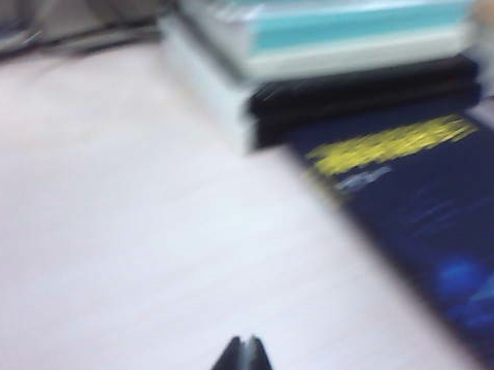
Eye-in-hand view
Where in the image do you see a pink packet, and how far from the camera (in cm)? Pink packet not visible.
Find a book and give the pixel. <490, 227>
